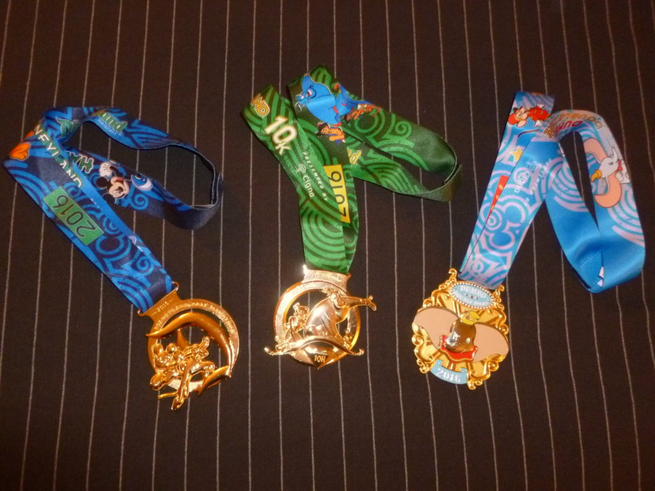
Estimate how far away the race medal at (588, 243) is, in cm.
49.7
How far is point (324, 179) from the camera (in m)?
0.48
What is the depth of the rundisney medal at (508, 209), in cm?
49.7
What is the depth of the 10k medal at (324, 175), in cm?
49.2
